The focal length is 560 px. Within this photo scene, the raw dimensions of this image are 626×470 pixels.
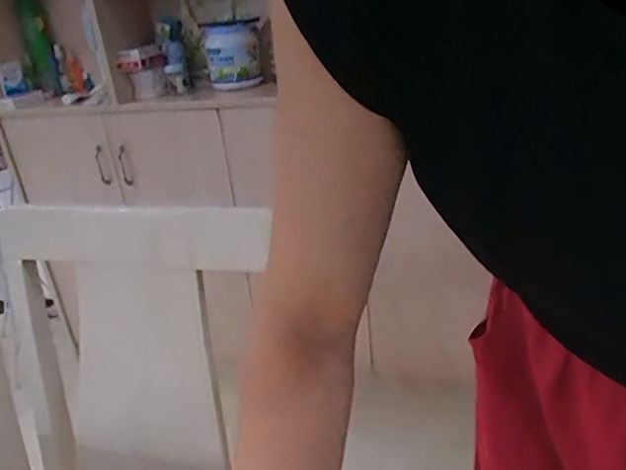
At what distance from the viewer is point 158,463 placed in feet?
2.299

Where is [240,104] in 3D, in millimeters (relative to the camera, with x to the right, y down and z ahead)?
(-195, -351, 1514)

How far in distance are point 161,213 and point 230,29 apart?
0.998 metres

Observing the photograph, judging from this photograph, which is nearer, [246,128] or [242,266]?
[242,266]

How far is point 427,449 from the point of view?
4.244 ft

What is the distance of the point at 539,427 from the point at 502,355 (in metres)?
0.079

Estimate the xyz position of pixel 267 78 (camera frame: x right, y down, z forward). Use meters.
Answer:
(-0.127, -0.434, 1.565)

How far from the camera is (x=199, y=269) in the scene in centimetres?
63.6

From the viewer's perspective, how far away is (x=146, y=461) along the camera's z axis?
2.286 ft

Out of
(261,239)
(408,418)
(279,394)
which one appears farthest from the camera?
(408,418)

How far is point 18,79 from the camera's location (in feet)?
5.354

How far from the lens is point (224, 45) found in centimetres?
146.2

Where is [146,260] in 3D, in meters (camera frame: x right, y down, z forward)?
(-0.190, 0.029, 0.643)

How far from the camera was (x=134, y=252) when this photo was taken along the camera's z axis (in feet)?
2.091

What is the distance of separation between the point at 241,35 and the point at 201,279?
1049 mm

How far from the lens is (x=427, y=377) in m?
1.338

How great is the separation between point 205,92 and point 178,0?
26.7 cm

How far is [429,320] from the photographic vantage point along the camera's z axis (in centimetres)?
135.9

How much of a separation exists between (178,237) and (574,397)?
1.370 feet

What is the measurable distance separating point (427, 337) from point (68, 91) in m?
1.265

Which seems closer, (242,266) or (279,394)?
(279,394)

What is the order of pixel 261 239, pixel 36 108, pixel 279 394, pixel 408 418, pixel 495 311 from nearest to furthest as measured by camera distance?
pixel 279 394
pixel 495 311
pixel 261 239
pixel 408 418
pixel 36 108

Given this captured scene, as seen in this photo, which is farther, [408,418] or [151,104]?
[151,104]
